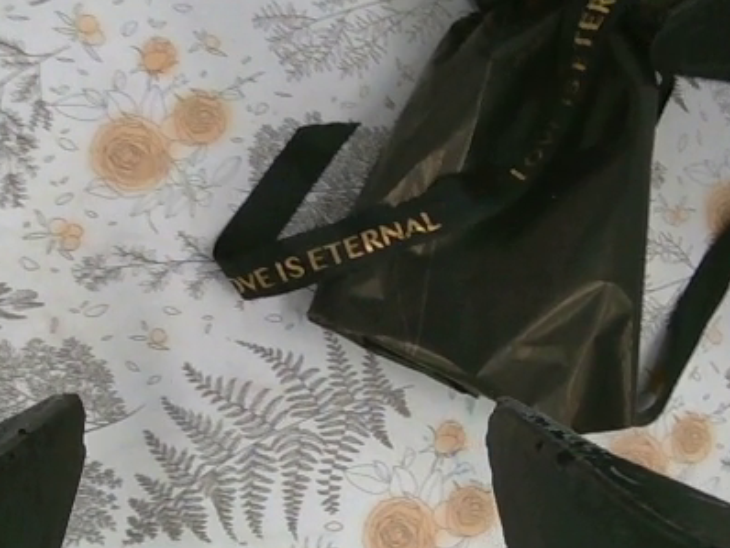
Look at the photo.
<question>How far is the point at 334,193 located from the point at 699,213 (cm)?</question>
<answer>23.4 cm</answer>
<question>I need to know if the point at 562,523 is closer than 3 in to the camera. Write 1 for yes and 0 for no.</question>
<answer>0</answer>
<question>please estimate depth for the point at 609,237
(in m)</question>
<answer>0.338 m</answer>
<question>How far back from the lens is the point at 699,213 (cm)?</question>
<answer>46.2 cm</answer>
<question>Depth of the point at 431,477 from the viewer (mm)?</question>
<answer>374 mm</answer>
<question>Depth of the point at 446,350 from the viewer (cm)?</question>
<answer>32.6 cm</answer>
